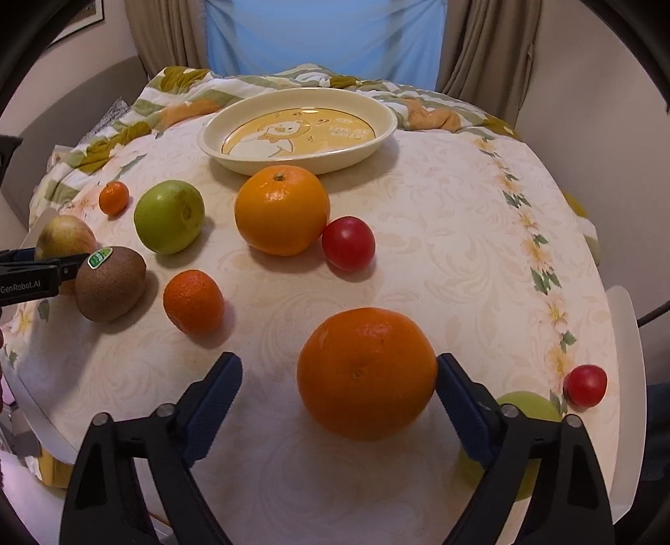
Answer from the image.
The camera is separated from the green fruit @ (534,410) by 75 millimetres.
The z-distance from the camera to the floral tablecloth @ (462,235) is 181 millimetres.
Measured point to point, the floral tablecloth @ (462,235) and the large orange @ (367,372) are 145 millimetres apart.
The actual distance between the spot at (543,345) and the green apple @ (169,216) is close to 262 millimetres.
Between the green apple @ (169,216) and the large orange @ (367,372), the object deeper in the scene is the green apple.
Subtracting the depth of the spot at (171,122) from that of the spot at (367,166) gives -452 millimetres.
